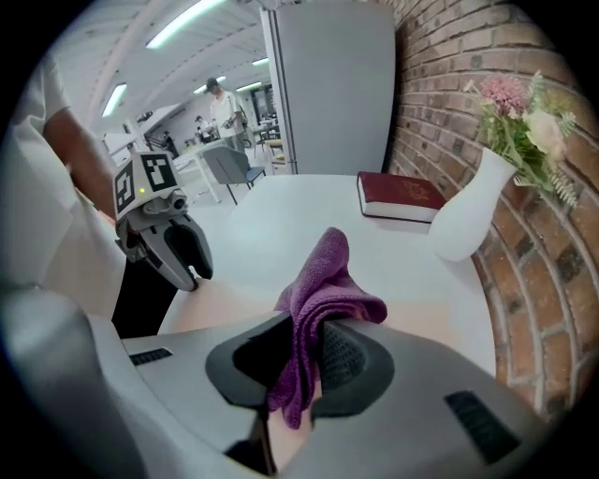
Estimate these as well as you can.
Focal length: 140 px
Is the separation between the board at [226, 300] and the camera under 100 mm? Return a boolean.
False
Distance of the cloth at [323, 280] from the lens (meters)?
Looks like 0.109 m.
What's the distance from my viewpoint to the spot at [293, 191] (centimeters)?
Approximately 41.7 cm.
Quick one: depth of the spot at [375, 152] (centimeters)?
Roughly 64.5 cm.
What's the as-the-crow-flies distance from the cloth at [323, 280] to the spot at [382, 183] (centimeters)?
32.7 cm
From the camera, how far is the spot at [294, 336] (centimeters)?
It's about 9.1 cm away.
